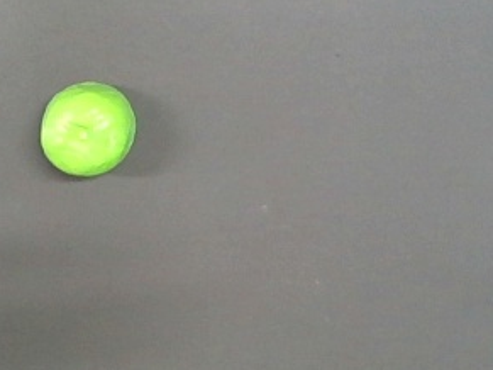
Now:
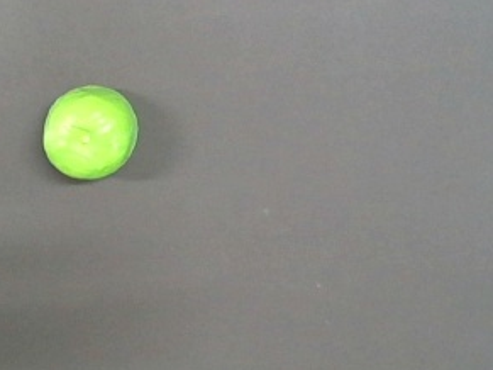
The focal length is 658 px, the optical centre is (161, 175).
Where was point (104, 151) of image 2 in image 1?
[101, 148]
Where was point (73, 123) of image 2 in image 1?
[70, 119]
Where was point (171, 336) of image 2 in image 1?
[170, 333]
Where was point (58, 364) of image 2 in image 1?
[57, 361]
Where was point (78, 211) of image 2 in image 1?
[76, 208]
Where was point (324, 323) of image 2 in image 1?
[323, 319]
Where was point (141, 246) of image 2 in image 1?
[139, 243]
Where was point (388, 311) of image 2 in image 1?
[387, 307]
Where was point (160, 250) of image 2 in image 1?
[158, 247]
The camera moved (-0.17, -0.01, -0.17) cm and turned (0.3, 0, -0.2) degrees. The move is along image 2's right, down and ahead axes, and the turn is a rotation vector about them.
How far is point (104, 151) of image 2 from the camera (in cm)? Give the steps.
Same point in image 1: (101, 148)
Lens distortion: small
Corrected for the turn = (101, 148) rotated by (-0.3, 0, 0.2) degrees = (101, 151)
Parallax in x = 101 − 104 = -3 px, too small to triangulate
Estimated depth ≈ 50.9 cm
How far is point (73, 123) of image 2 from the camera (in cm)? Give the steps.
Same point in image 1: (70, 119)
Lens distortion: small
Corrected for the turn = (70, 119) rotated by (-0.3, 0, 0.2) degrees = (70, 122)
Parallax in x = 70 − 73 = -3 px, too small to triangulate
Estimated depth ≈ 50.2 cm
